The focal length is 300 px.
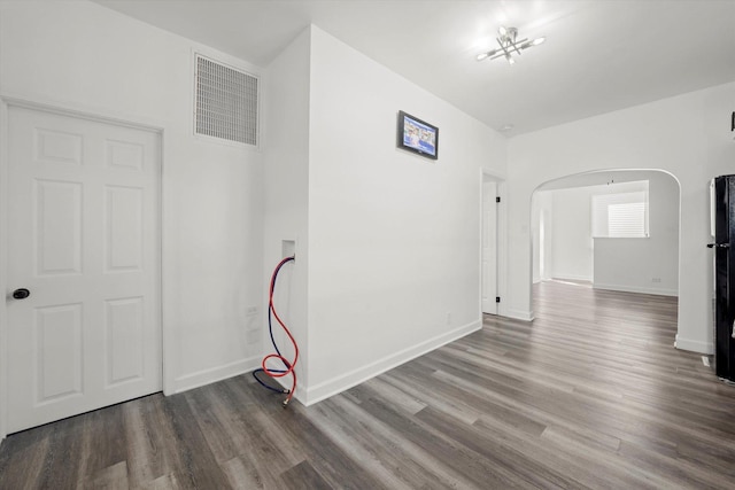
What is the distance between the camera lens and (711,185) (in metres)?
3.11

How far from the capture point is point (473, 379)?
110 inches

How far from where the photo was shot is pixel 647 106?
3740 mm

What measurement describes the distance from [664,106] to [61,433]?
656 cm

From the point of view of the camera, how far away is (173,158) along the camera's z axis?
98.0 inches

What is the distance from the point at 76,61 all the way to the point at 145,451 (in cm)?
265

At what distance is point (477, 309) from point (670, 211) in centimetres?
635

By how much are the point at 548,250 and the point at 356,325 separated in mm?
9349

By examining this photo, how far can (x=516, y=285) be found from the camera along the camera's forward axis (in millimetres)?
4816

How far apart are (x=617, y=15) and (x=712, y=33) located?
0.96 metres

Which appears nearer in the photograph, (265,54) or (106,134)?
(106,134)

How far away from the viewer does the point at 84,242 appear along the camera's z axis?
7.20ft

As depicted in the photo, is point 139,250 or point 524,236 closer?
point 139,250

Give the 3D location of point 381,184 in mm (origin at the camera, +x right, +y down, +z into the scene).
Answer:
(141, -598, 2928)

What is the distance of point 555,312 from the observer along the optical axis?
5293 millimetres

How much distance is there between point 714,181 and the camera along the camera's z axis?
117 inches

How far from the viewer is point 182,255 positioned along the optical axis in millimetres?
2549

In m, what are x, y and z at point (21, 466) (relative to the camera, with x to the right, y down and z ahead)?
(-1.95, 1.25, 1.68)

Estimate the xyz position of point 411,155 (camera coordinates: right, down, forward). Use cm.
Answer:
(48, -98, 325)

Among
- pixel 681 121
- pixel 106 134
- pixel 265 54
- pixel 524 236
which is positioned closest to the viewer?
pixel 106 134

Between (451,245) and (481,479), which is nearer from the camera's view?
(481,479)

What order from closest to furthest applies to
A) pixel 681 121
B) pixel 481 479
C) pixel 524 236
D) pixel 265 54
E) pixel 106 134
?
1. pixel 481 479
2. pixel 106 134
3. pixel 265 54
4. pixel 681 121
5. pixel 524 236

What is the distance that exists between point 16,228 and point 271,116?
2028mm
